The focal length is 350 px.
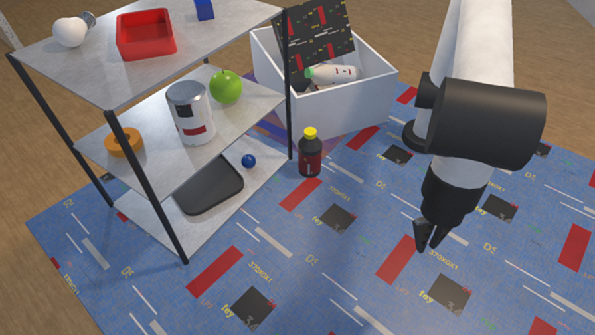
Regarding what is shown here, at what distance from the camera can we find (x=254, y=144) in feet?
3.240

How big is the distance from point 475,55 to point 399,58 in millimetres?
2464

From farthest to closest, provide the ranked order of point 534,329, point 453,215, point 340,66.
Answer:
point 340,66, point 534,329, point 453,215

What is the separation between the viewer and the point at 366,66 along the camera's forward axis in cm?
106.8

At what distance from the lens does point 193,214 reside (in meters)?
0.816

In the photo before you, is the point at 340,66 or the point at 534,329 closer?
the point at 534,329

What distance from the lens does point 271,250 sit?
762 mm

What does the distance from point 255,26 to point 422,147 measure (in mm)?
562

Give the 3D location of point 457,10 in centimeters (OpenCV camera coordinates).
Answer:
(33.5, -32.9, 72.5)

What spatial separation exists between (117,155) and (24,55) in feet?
0.700

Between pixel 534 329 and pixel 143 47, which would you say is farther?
pixel 534 329

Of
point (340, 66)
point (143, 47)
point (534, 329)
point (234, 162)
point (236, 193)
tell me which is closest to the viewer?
point (143, 47)

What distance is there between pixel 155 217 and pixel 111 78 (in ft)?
1.344

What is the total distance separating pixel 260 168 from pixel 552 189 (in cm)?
74.2

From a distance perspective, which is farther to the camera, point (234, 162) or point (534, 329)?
point (234, 162)

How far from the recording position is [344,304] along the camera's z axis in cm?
68.0

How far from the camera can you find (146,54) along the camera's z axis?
533 mm

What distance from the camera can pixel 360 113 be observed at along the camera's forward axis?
0.983 metres

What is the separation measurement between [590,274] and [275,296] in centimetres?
65.2

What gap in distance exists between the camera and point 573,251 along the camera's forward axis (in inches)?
29.54

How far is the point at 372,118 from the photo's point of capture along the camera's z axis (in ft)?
3.348

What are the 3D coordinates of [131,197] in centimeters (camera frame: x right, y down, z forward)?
(-41.5, 7.5, 86.2)

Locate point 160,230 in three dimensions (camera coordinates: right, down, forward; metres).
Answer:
(-0.316, 0.145, 0.796)
